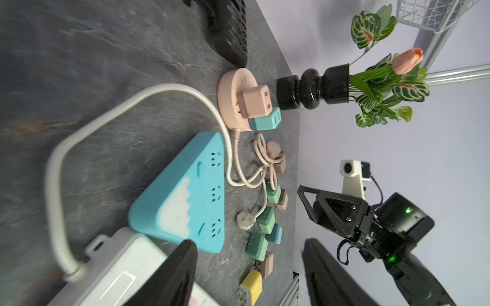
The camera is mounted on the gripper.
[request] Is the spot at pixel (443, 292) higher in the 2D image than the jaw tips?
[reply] no
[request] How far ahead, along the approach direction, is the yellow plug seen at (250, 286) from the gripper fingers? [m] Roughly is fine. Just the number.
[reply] 0.12
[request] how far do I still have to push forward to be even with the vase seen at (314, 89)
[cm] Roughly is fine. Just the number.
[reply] 40
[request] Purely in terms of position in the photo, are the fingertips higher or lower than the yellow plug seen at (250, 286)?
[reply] higher
